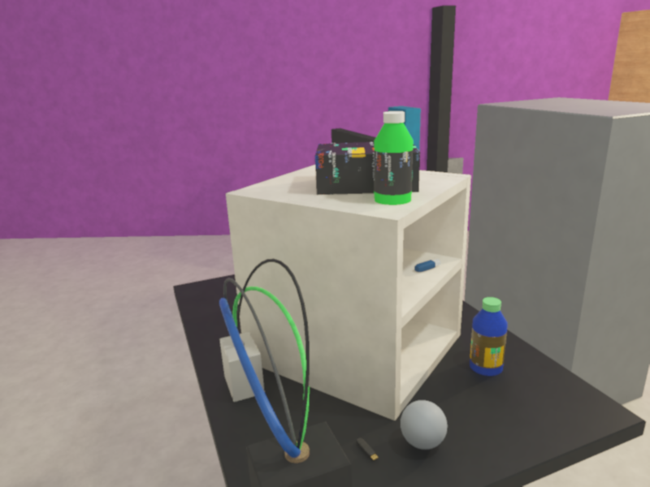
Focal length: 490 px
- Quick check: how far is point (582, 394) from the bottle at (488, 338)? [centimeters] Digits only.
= 17.2
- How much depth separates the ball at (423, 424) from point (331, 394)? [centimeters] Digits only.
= 15.1
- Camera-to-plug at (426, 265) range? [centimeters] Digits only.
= 86.9
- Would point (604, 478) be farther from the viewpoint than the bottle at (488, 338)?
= Yes.
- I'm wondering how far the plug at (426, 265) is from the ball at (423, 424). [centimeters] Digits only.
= 28.9
